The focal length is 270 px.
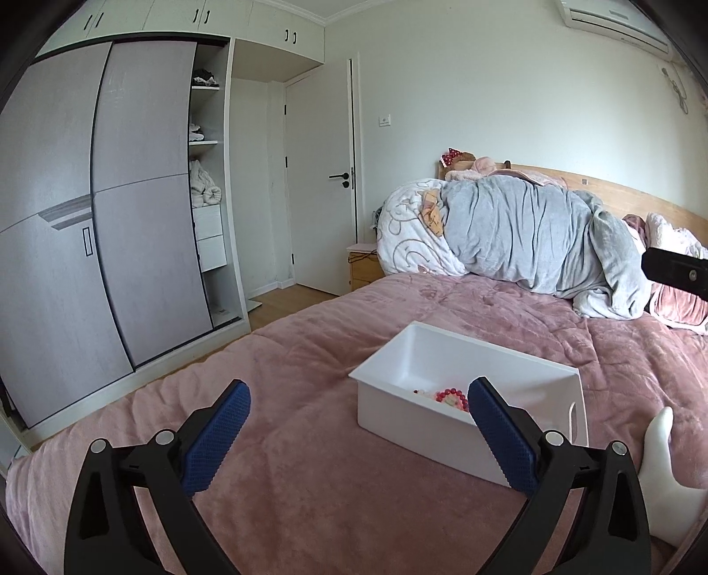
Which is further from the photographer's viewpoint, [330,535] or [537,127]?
[537,127]

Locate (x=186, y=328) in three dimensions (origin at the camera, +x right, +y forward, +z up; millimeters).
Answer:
(-1020, 1395, -139)

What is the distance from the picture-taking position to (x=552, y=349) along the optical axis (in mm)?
514

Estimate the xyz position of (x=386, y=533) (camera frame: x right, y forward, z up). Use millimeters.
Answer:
(30, 203, -231)

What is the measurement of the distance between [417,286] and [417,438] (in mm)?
603

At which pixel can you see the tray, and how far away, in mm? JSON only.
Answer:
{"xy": [522, 358], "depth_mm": 339}

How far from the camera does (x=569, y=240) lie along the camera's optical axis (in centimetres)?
71.5

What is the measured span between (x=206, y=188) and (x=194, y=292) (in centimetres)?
63.9

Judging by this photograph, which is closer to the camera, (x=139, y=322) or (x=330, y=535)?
(x=330, y=535)

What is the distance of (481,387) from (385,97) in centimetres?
202.2

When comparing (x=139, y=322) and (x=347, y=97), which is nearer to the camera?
(x=139, y=322)

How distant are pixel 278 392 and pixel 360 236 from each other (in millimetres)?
1759

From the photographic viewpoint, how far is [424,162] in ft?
4.96

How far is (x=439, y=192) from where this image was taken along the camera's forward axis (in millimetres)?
983

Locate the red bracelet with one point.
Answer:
(451, 394)

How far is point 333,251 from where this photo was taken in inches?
87.07

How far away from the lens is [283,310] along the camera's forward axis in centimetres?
210.4

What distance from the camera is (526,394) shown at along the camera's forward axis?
0.35 meters

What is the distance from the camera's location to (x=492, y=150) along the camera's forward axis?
1.22m
